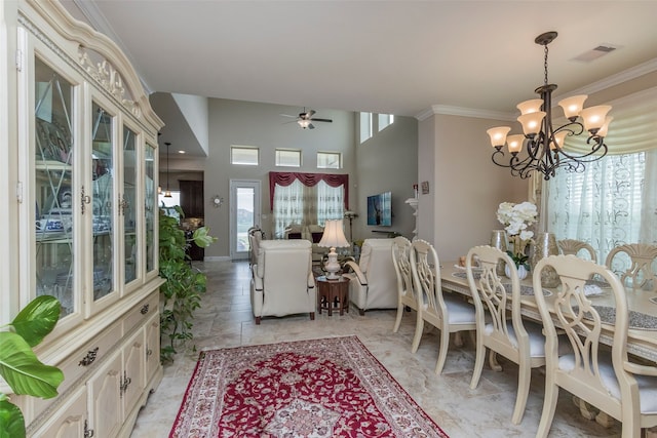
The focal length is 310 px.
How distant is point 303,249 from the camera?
141 inches

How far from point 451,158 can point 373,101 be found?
138 cm

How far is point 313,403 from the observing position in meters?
2.11

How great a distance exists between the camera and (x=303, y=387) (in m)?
2.30

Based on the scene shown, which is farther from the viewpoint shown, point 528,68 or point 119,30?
point 528,68

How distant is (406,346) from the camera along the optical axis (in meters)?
3.04

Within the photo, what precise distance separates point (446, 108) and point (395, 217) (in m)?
3.36

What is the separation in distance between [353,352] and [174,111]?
4.41 m

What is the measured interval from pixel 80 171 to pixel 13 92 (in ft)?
1.37

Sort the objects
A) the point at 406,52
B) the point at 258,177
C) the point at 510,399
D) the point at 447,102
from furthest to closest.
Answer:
1. the point at 258,177
2. the point at 447,102
3. the point at 406,52
4. the point at 510,399

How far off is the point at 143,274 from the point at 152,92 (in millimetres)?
2541

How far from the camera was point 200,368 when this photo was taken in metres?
2.58

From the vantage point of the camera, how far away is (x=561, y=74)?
3223 millimetres

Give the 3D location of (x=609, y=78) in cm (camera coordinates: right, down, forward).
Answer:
(294, -147, 329)

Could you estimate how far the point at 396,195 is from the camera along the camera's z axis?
727cm

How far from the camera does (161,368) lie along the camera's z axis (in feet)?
7.89

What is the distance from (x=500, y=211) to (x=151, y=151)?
276 centimetres

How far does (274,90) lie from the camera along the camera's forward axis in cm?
365

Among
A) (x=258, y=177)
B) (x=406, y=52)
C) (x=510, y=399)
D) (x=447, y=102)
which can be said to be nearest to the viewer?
(x=510, y=399)

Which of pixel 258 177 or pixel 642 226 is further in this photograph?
pixel 258 177

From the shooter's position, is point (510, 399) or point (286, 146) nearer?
point (510, 399)

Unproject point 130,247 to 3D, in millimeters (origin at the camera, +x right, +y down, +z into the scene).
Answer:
(-1200, 175, 1905)

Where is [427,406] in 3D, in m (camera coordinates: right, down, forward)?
(0.66, 1.25, 2.08)
